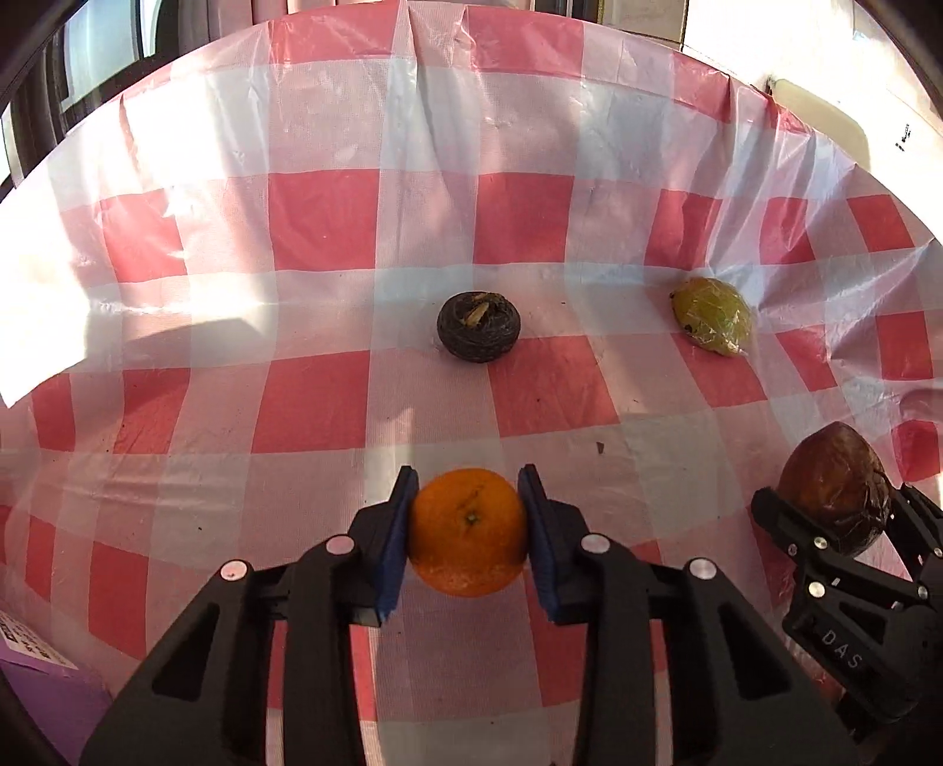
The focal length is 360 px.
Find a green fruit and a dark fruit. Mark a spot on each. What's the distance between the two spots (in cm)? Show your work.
Green fruit: at (712, 312), depth ~ 18.1 cm
Dark fruit: at (479, 325), depth ~ 16.4 cm
Gap in the image plane ~ 14.3 cm
Depth gap = 18.1 - 16.4 = 1.7 cm
Distance = sqrt(gap in the image plane**2 + depth gap**2) = sqrt(14.3**2 + 1.7**2) = 14.4 cm
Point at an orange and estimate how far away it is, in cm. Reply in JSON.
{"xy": [466, 517], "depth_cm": 8.5}
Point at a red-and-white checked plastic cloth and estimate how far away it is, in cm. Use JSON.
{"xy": [237, 256], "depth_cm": 15.6}
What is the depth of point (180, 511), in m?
0.123
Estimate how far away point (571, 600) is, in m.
0.061
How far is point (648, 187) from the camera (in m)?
0.172
